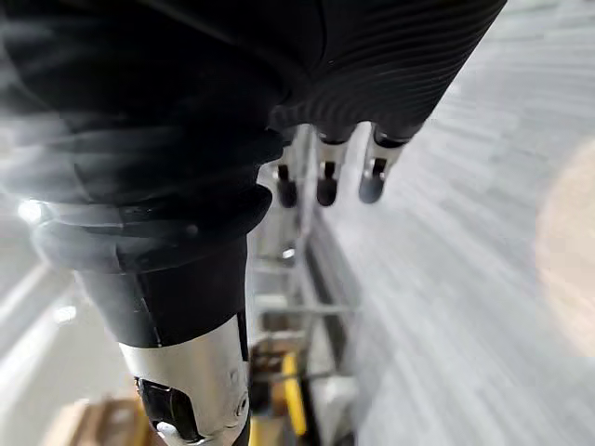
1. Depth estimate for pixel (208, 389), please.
79 mm
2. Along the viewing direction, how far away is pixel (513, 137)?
703 mm
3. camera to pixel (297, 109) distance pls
79 mm
